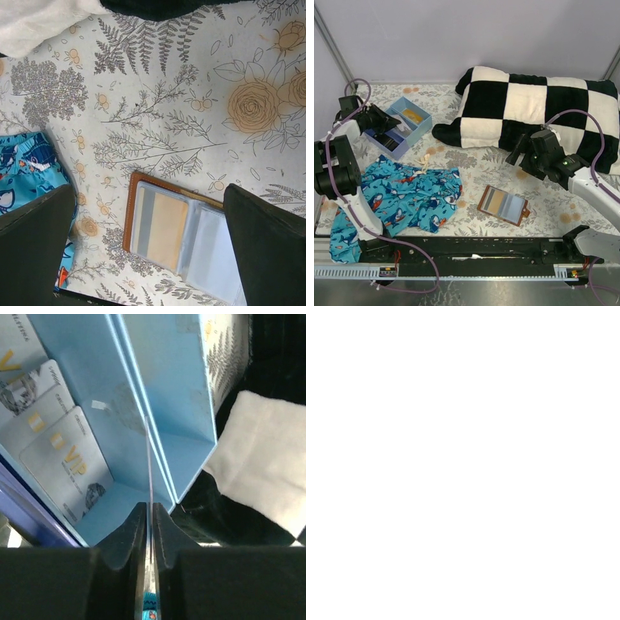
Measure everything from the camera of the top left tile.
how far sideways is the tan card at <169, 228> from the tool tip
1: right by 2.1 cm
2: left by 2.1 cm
1
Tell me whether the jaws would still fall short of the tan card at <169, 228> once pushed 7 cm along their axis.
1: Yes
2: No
2
